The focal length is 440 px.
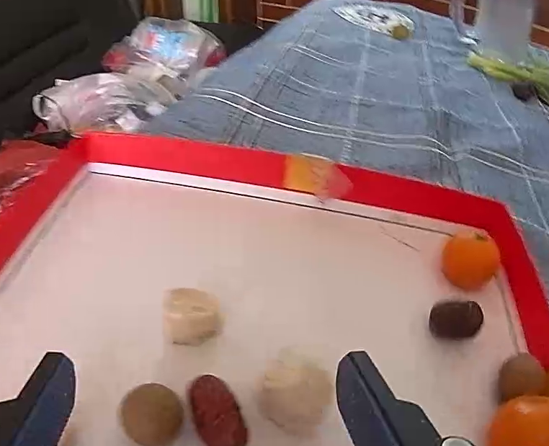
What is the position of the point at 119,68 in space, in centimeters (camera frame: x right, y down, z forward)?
(-34.8, -36.6, 94.2)

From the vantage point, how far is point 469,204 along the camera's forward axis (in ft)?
0.802

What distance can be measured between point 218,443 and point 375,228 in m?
0.152

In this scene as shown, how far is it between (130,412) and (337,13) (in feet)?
2.041

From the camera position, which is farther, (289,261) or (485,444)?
(289,261)

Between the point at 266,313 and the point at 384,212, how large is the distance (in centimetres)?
10.2

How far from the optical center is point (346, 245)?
0.232 meters

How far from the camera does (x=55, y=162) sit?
220 millimetres

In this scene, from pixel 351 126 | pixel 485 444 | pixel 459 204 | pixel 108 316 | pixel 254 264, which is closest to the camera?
pixel 485 444

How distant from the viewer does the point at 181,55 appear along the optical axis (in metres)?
0.916

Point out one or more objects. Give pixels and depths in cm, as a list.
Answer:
- red-rimmed white tray [208,152]: 25.1 cm
- dark date [455,318]: 18.6 cm
- red date [220,413]: 13.7 cm

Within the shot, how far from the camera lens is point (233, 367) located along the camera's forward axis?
6.62 inches

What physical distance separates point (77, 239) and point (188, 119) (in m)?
0.142

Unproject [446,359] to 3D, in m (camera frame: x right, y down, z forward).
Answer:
(0.079, 0.059, 0.182)

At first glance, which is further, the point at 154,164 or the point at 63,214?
the point at 154,164

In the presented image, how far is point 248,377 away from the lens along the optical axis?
0.542 feet

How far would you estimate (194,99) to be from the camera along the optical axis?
0.343m

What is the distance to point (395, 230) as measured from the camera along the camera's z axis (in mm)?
246
